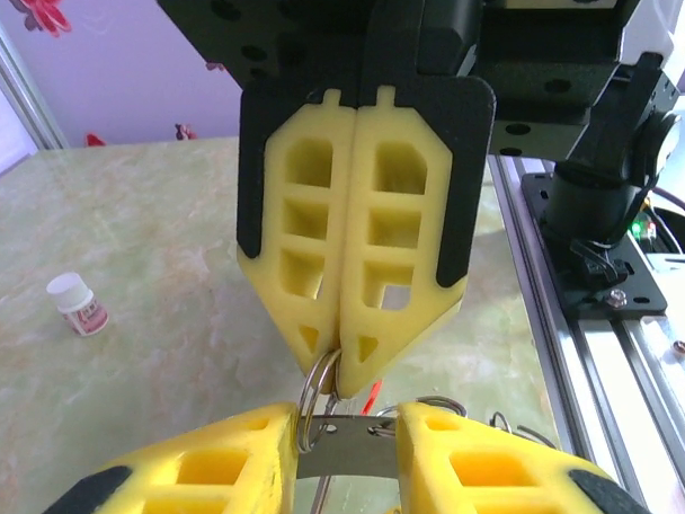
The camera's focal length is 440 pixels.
1. Check: the surface at (365, 301) nearer than 42 mm to camera? True or false?
false
2. depth from camera for the surface at (383, 151)
Tell me briefly.
Seen from the camera, the surface at (383, 151) lies at a depth of 88 mm.
3. Determine whether the surface at (123, 131) is located at a distance greater than 360 mm from the camera. True or false?
true
4. Please tell me the depth of the surface at (167, 102) as seen from the camera. Tell me briefly.
The surface at (167, 102) lies at roughly 708 mm from the camera.
5. How far away from the viewer does the surface at (144, 364) sit? Tell me briefly.
The camera sees the surface at (144, 364) at a depth of 345 mm.
6. Is the surface at (389, 315) less than 200 mm away from where the picture was taken? True or false?
true
